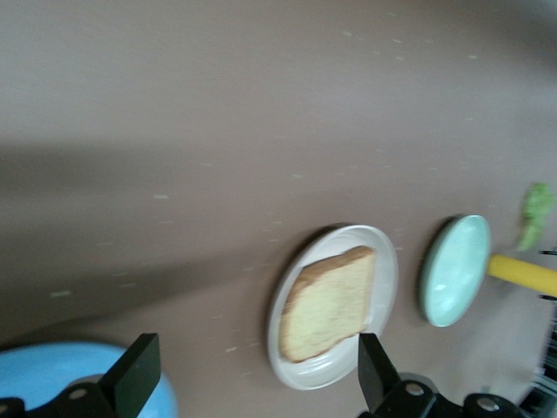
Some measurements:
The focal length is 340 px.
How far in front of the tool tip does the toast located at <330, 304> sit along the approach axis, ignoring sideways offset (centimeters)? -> About 22.6 cm, forward only.
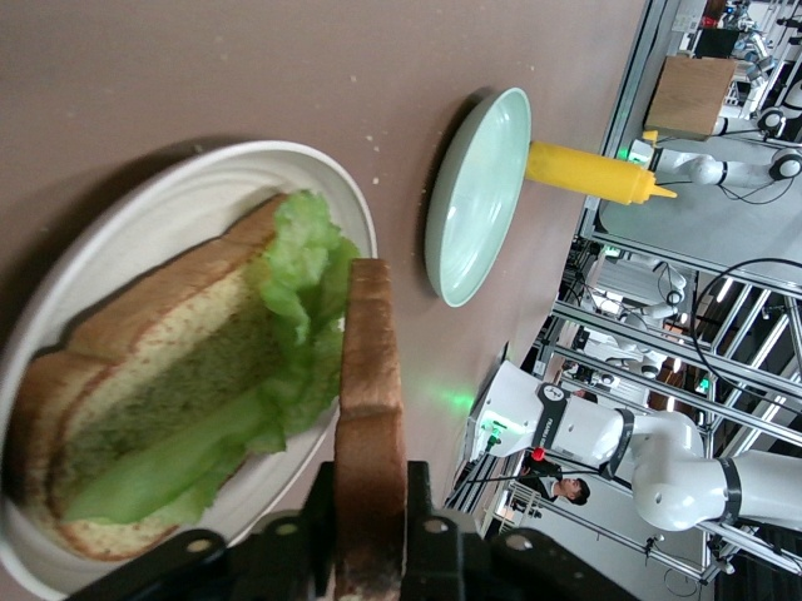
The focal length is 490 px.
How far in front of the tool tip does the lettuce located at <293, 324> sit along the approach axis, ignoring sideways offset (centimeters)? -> About 5.2 cm, forward only.
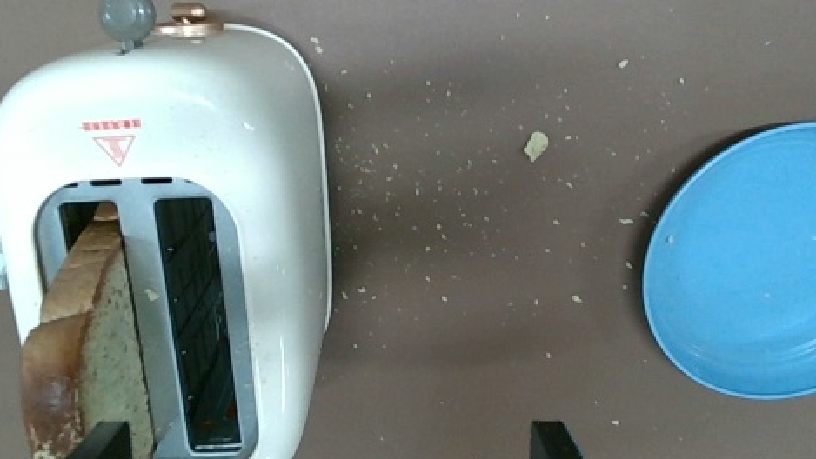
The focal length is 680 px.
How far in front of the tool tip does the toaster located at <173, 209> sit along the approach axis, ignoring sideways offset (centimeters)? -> About 14.3 cm, forward only.
